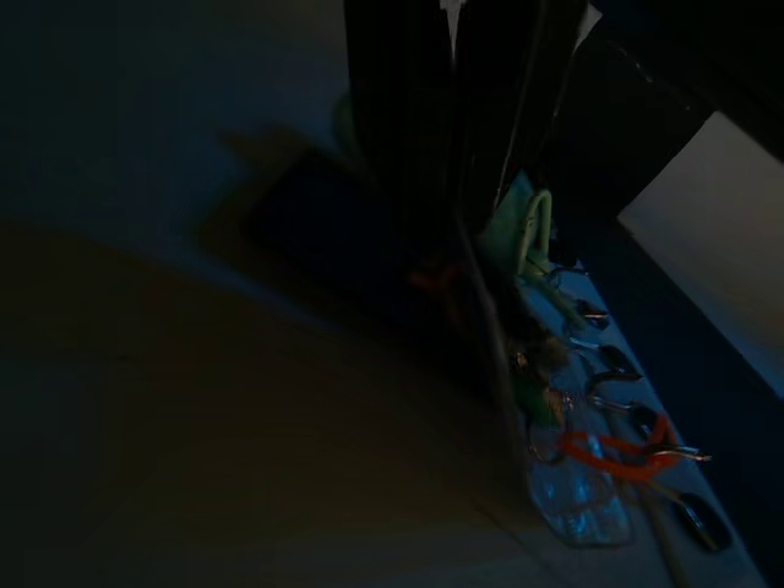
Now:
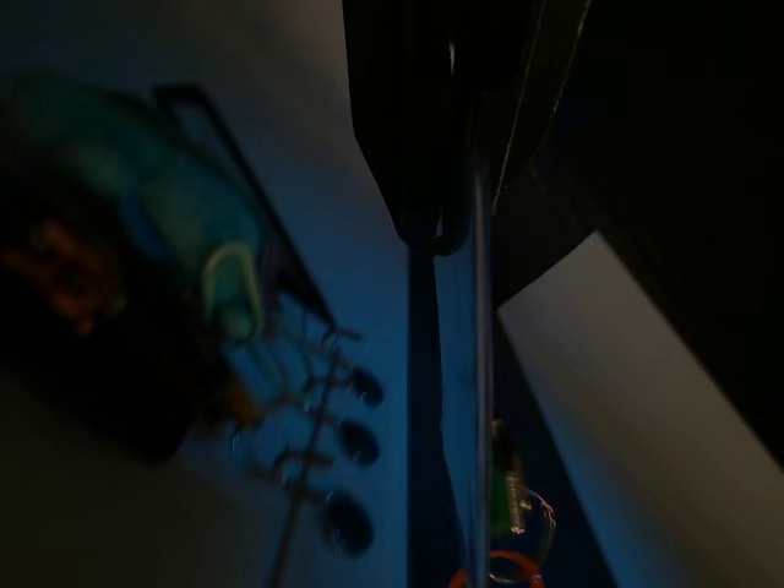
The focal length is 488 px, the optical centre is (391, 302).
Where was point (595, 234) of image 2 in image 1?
[716, 113]
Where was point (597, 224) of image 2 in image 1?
[718, 103]
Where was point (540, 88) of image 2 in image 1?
on the gripper
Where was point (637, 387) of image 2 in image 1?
out of view
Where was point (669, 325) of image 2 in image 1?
out of view
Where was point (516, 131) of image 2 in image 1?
on the gripper
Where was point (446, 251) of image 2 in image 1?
on the gripper
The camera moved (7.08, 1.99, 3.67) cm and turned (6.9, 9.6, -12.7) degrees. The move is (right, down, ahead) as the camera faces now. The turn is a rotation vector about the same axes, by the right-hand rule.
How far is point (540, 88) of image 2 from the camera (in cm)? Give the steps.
Same point in image 1: it moves with the camera, so can't triangulate
Estimated depth ≈ 6.2 cm
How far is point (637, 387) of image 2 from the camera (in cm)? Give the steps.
Same point in image 1: out of view, so can't triangulate
Estimated depth ≈ 83.8 cm
